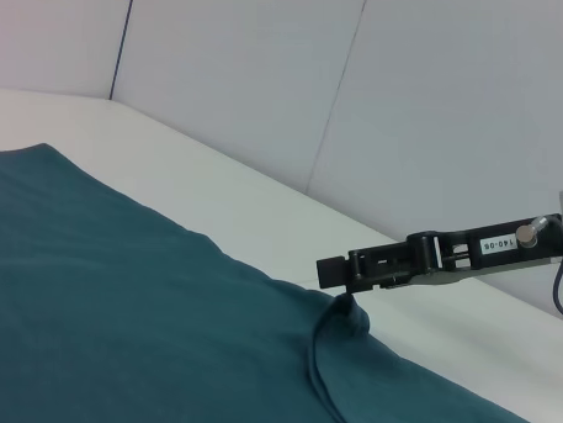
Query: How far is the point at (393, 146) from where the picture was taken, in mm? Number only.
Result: 929
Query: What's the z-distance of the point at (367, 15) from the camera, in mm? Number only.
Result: 937
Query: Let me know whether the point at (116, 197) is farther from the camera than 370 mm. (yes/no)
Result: yes
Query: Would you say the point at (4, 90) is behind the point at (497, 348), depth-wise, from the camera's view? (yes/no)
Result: yes
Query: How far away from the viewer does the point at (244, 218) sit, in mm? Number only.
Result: 816
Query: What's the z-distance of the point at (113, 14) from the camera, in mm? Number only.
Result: 1136
